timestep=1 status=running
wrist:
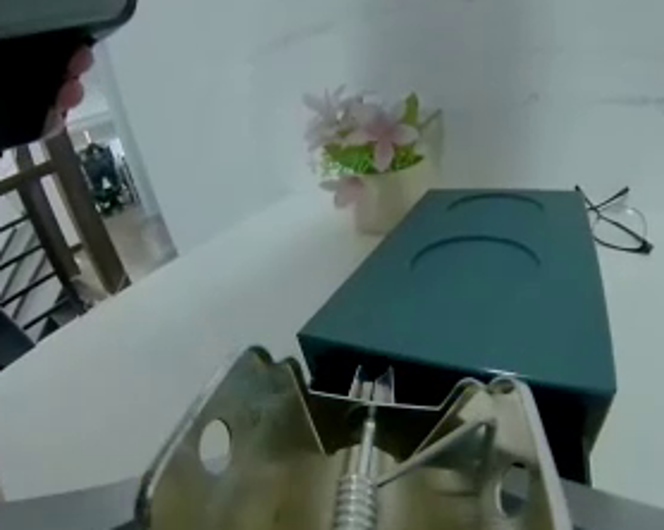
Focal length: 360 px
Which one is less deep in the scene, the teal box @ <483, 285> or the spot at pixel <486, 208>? the teal box @ <483, 285>
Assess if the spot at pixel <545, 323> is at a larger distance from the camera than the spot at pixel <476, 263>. no
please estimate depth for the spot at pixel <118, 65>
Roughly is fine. 90 centimeters
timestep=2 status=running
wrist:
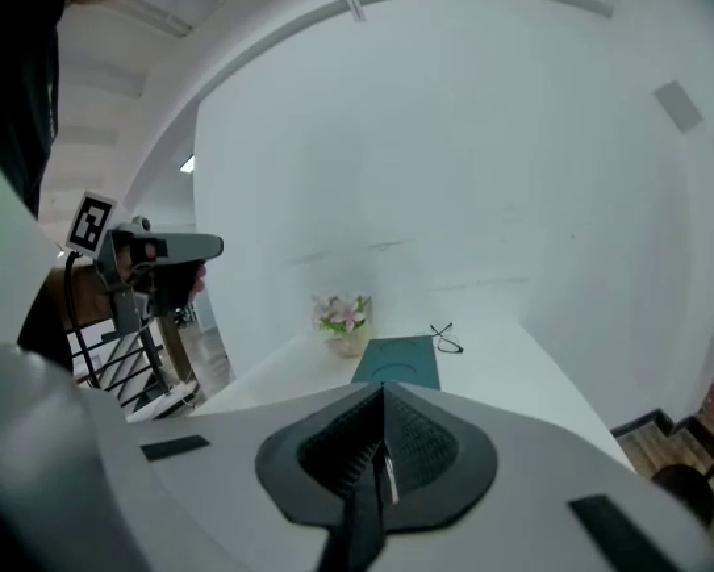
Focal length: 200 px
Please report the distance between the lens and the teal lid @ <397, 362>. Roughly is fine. 37 centimeters
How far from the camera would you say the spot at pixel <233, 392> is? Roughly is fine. 48 centimeters
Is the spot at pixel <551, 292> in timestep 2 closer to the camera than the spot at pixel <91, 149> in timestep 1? yes
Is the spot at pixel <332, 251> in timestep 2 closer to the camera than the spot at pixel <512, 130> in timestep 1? no
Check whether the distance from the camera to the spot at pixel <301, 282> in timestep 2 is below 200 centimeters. yes
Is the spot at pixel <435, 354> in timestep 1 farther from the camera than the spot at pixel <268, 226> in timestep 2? no
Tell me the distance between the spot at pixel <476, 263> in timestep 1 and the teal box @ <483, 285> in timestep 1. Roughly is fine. 3 centimeters
